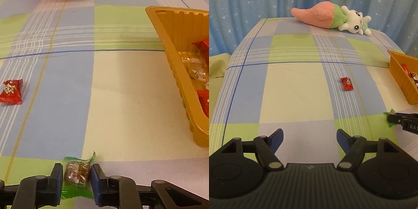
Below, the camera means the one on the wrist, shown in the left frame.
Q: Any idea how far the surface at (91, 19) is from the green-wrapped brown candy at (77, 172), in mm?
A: 317 mm.
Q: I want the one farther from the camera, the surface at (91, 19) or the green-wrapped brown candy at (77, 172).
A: The surface at (91, 19).
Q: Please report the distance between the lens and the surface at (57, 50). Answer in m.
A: 0.301 m.
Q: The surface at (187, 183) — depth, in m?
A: 0.162 m.
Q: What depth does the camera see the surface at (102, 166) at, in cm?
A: 17.8 cm.
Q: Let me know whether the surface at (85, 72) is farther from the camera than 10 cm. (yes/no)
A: Yes.
